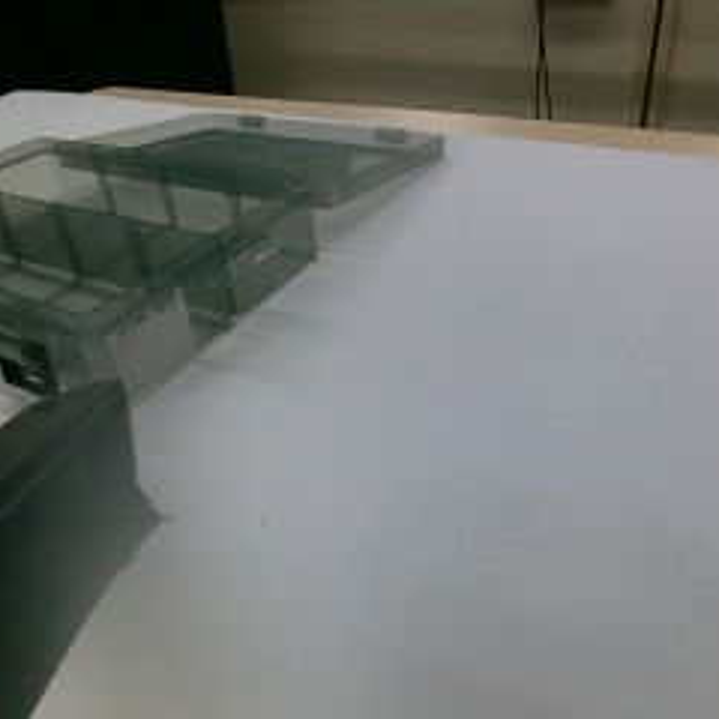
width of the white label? ~3.0 cm
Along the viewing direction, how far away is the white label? ~23.2 cm
